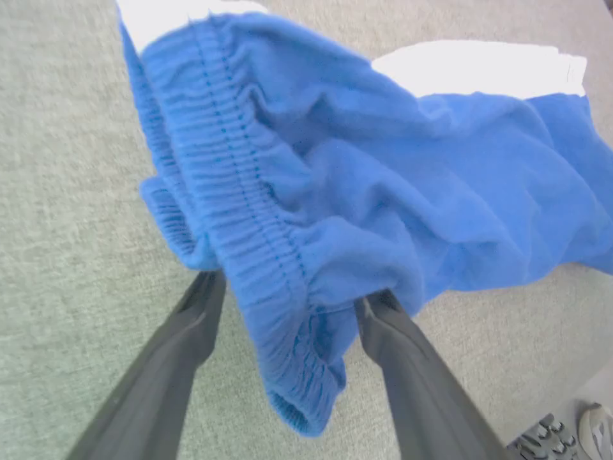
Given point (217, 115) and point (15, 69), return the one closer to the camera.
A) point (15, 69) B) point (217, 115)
B
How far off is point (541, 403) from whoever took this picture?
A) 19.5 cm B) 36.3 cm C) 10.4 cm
A
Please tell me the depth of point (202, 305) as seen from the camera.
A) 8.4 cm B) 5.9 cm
A
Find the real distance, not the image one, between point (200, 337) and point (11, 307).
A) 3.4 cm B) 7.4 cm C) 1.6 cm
B
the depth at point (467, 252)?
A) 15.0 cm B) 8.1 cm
A
